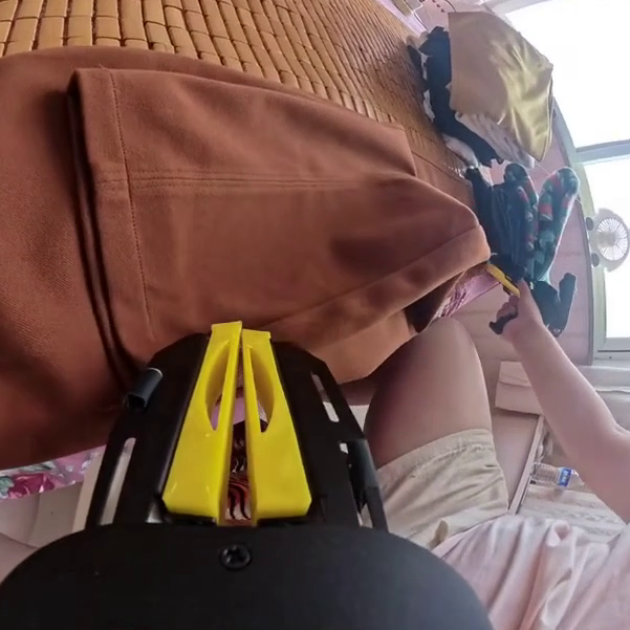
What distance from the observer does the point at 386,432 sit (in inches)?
16.12

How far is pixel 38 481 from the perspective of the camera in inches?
5.25

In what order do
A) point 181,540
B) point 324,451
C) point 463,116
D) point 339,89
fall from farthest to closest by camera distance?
point 463,116, point 339,89, point 324,451, point 181,540

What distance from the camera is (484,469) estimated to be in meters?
0.336

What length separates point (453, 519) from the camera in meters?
0.266

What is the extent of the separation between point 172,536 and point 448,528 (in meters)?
0.326

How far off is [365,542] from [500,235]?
3.021 feet

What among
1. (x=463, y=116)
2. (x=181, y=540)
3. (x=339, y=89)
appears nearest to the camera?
(x=181, y=540)

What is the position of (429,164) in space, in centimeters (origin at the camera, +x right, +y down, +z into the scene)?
(25.6, -31.6, 57.5)

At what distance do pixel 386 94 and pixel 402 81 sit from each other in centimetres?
15.9

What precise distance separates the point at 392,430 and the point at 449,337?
216mm

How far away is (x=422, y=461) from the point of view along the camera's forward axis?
0.340 meters

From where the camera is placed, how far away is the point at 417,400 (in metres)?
0.426

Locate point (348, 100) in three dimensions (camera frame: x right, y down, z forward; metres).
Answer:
(0.067, -0.326, 0.389)

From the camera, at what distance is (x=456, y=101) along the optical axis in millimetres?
504

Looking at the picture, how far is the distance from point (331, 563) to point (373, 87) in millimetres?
637

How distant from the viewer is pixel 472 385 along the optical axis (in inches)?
17.66

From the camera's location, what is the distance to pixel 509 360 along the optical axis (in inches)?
67.86

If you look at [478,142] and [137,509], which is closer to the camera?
[137,509]

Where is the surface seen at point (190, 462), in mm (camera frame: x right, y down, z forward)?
(-30, 37, 63)

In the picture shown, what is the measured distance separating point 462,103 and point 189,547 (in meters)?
0.758

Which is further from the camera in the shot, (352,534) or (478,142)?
(478,142)

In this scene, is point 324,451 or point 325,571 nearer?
point 325,571
